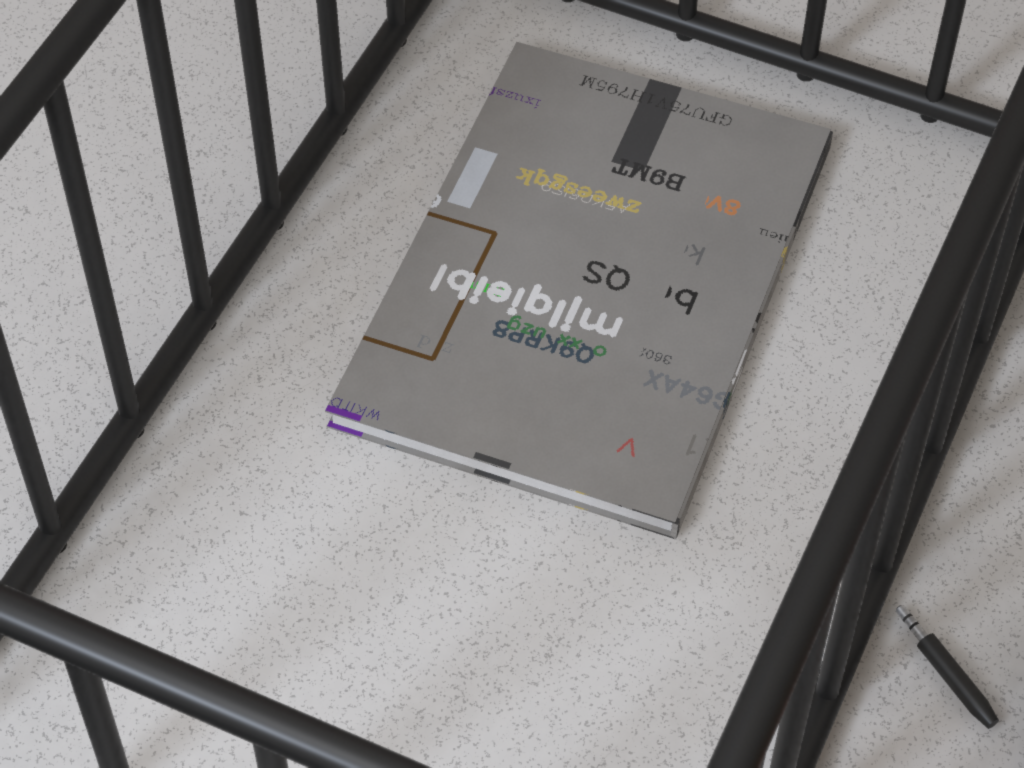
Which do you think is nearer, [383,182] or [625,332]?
[625,332]

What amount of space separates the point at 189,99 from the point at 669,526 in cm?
25.9

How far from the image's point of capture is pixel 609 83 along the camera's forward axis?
845 millimetres

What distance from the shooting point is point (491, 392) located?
763 mm

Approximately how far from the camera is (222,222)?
818 millimetres

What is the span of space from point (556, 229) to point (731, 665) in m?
0.178

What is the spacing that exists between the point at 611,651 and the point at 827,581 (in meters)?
0.203

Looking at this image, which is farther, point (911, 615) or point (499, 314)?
point (499, 314)

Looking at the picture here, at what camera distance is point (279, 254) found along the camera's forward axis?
81.0 cm

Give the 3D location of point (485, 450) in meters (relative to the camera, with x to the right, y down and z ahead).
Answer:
(-0.009, 0.022, 0.749)

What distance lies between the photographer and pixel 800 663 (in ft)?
1.678

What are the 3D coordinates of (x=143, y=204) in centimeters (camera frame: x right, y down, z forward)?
(-13.5, -6.6, 82.3)

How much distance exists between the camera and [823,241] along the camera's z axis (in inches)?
32.05

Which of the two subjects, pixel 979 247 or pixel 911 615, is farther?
pixel 911 615

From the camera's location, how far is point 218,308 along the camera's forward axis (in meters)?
0.784

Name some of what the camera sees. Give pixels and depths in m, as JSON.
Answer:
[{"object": "book", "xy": [586, 288], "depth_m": 0.788}]

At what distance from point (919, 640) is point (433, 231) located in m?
0.226

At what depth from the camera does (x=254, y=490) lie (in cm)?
75.2
